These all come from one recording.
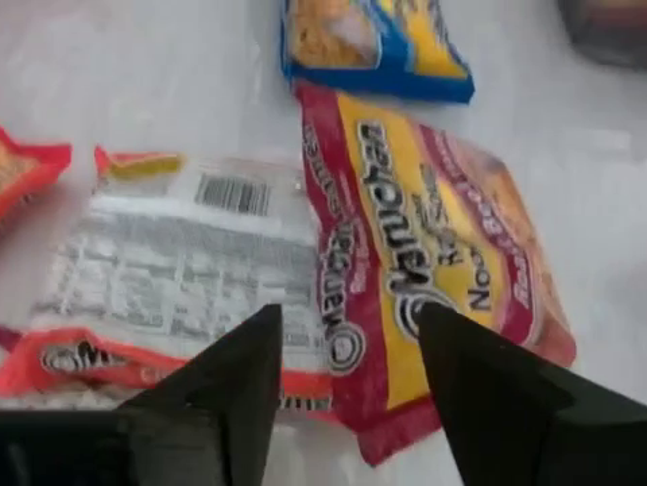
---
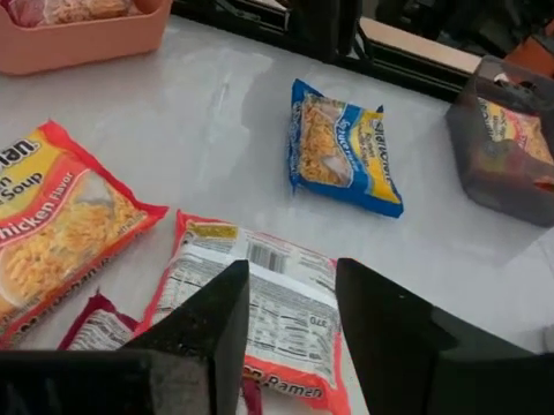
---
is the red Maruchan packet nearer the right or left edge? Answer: left
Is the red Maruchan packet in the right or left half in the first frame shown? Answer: right
